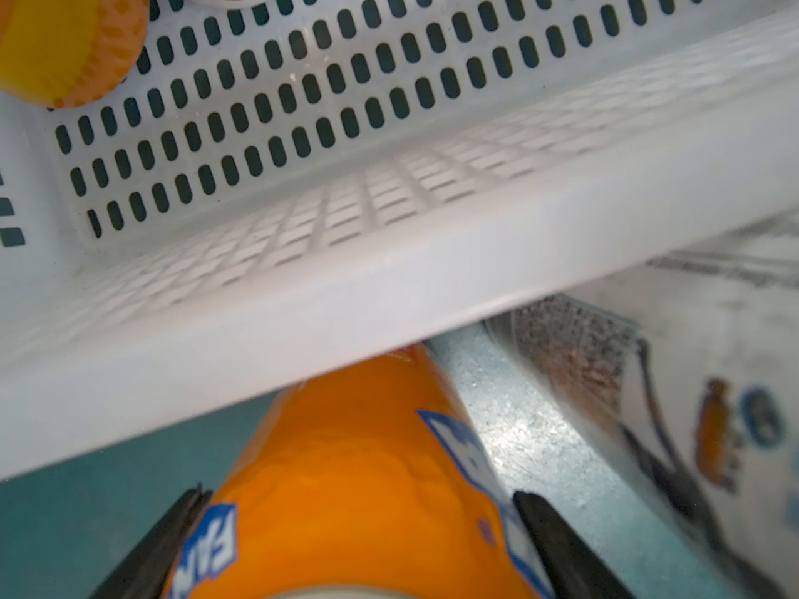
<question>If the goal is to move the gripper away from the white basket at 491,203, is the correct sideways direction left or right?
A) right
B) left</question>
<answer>B) left</answer>
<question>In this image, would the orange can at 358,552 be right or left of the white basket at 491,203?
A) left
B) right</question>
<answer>A) left</answer>
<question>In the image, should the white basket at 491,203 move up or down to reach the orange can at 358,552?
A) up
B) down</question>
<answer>B) down</answer>
